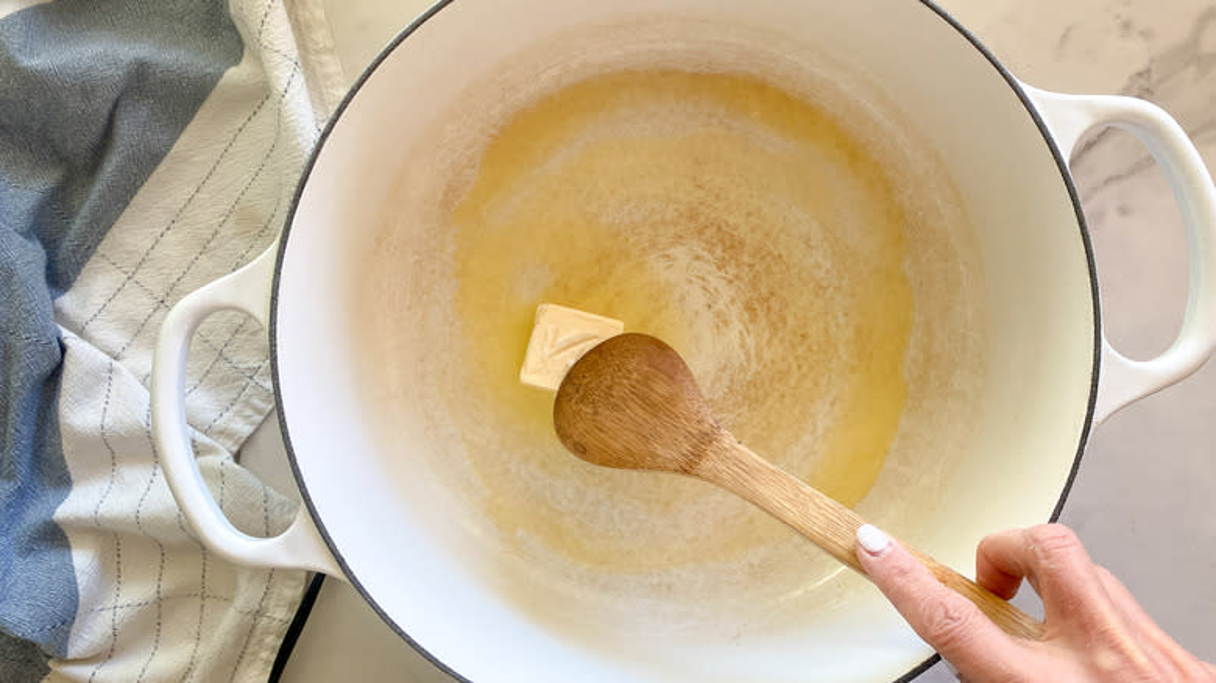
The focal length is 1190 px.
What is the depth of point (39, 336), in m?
0.42
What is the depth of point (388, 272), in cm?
46.7
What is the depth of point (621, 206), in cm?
49.3
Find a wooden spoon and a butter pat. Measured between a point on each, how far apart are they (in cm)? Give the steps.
Wooden spoon: at (689, 442), depth ≈ 42.4 cm
Butter pat: at (562, 343), depth ≈ 46.1 cm
Gap across the image ≈ 5.9 cm
Depth gap = 46.1 − 42.4 = 3.7 cm
Total distance = √(gap across the image² + depth gap²) = √(5.9² + 3.7²) = 7.0 cm
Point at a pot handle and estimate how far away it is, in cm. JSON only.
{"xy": [176, 429], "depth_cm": 36.9}
